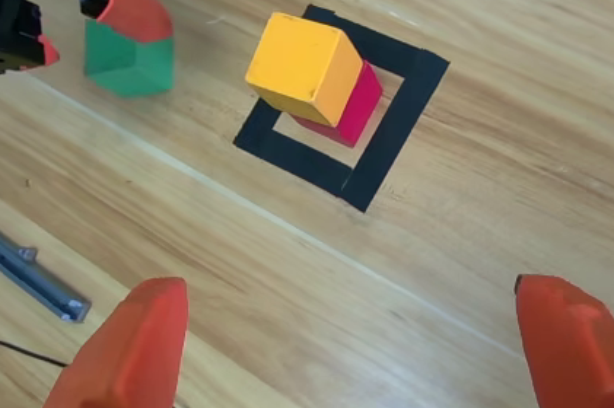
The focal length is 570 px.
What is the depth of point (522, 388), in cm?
30.6
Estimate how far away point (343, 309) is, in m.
0.339
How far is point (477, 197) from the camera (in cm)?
32.3
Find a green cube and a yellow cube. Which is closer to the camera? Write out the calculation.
Green cube: pixel (130, 69), depth ≈ 35.7 cm
Yellow cube: pixel (305, 69), depth ≈ 27.4 cm
Comparison: 27.4 < 35.7
Answer: yellow cube
